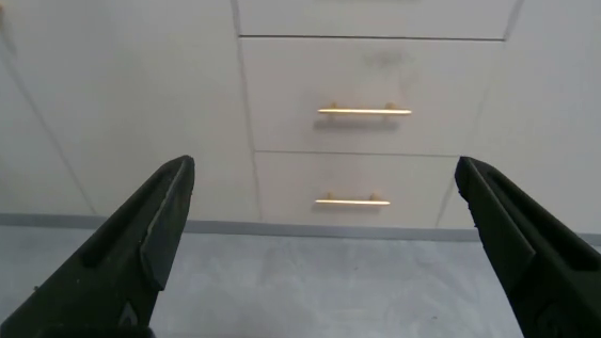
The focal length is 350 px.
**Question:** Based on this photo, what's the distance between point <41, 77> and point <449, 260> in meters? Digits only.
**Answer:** 0.945

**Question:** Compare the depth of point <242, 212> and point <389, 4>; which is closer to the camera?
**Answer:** point <389, 4>

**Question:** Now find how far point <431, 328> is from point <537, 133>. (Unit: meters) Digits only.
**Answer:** 0.461

